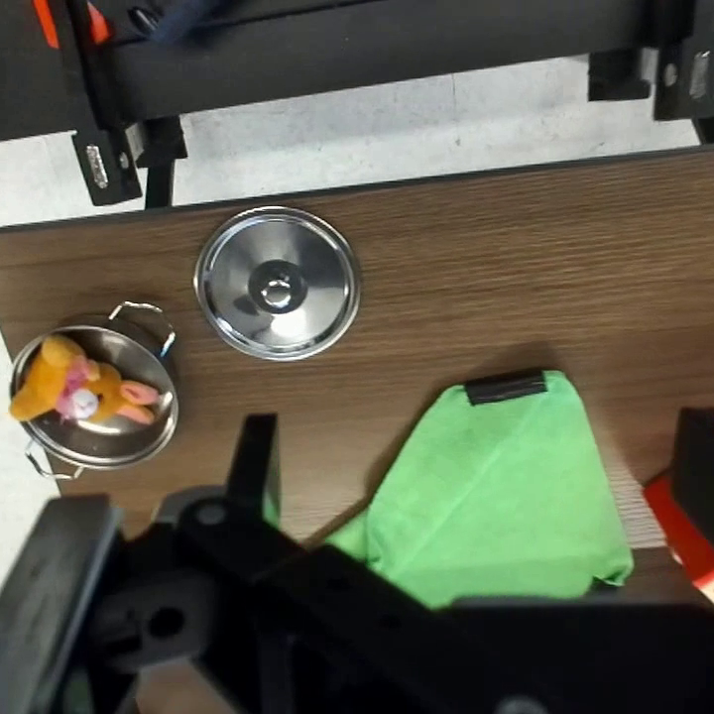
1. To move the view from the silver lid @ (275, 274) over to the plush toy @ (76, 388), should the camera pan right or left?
left
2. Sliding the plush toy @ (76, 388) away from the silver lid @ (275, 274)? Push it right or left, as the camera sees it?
left
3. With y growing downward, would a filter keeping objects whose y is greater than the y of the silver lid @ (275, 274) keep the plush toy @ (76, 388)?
yes
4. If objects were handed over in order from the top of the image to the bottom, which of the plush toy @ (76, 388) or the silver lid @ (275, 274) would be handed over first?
the silver lid
